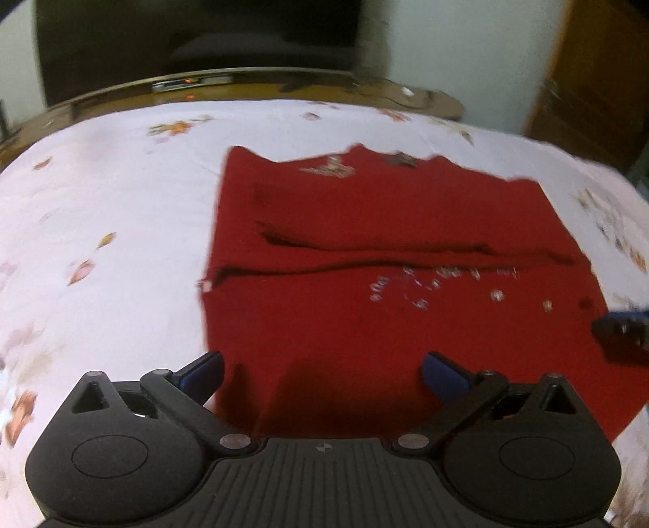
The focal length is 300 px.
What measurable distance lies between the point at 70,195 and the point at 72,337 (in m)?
0.217

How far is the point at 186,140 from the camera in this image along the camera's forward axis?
1.185ft

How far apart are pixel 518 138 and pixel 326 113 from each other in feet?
1.621

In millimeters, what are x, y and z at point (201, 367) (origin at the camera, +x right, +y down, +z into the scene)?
(-51, 36, 116)

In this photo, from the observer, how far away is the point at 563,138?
102.5cm

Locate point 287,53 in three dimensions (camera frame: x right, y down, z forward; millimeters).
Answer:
(-113, -696, 740)

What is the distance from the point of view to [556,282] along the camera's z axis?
0.258 meters

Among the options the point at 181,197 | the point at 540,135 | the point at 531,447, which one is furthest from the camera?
the point at 540,135

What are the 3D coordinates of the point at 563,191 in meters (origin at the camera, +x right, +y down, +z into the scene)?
(0.471, -0.174, 0.441)

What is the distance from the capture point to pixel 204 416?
7.0cm

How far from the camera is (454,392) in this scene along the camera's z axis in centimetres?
11.0

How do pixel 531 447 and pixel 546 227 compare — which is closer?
pixel 531 447

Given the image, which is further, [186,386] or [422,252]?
[422,252]

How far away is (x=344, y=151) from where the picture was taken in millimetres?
383

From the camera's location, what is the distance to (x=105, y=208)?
0.256m

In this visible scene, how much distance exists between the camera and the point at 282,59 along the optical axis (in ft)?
2.475

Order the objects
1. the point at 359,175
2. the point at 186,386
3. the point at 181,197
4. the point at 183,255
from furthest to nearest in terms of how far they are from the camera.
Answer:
the point at 359,175
the point at 181,197
the point at 183,255
the point at 186,386

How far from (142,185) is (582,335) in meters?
0.496

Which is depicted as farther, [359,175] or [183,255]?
[359,175]

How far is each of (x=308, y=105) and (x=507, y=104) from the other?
1.185 m

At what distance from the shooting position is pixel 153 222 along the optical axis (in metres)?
0.251

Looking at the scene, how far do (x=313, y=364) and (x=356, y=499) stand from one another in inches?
5.29

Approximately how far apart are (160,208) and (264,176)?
0.360 ft
